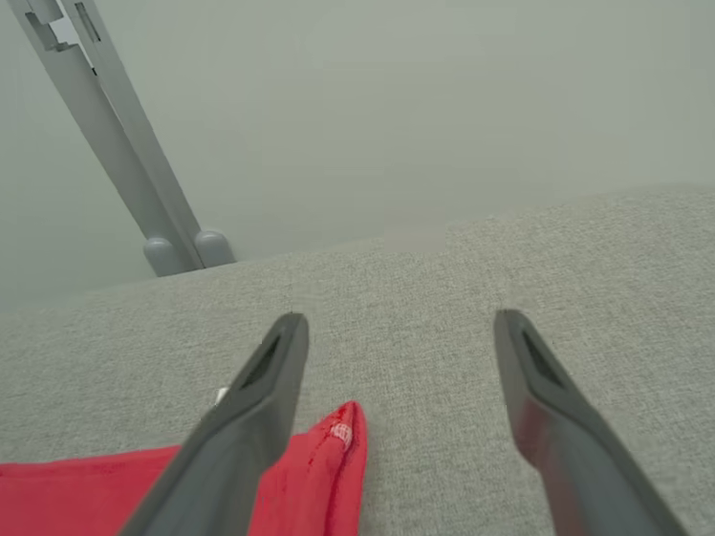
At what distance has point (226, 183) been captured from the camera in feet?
1.915

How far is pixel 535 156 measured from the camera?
1.879ft

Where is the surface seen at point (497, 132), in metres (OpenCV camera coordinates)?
(0.165, -0.159, 0.553)

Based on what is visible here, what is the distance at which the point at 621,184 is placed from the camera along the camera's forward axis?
1.966 ft

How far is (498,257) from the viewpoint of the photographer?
0.927ft

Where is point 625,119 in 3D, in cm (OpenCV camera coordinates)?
(31.9, -17.6, 54.8)

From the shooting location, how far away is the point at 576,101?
534mm

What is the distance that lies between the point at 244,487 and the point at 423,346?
16.3 centimetres

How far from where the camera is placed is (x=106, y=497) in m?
0.186

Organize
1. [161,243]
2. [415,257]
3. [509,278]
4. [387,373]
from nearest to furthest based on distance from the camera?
[387,373], [509,278], [415,257], [161,243]

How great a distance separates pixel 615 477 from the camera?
64mm

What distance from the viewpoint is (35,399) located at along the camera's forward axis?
0.246m

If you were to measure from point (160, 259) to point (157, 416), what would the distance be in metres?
0.465

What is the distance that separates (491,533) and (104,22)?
544 millimetres

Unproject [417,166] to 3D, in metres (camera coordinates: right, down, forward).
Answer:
(0.074, -0.122, 0.575)

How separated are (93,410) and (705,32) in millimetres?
654

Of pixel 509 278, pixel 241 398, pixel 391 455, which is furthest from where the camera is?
pixel 509 278

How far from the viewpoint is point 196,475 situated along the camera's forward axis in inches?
2.66

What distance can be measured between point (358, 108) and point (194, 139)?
0.189 meters

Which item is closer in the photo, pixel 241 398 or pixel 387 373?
pixel 241 398

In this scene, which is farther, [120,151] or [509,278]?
[120,151]

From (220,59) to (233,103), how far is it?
1.77 inches

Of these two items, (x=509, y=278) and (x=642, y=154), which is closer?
(x=509, y=278)
